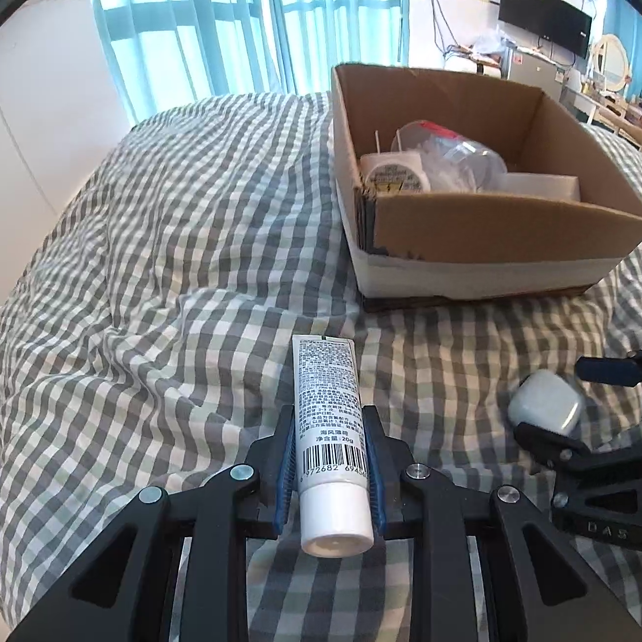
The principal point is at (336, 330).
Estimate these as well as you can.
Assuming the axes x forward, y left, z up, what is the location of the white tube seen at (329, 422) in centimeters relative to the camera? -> (9.7, -0.1, -2.7)
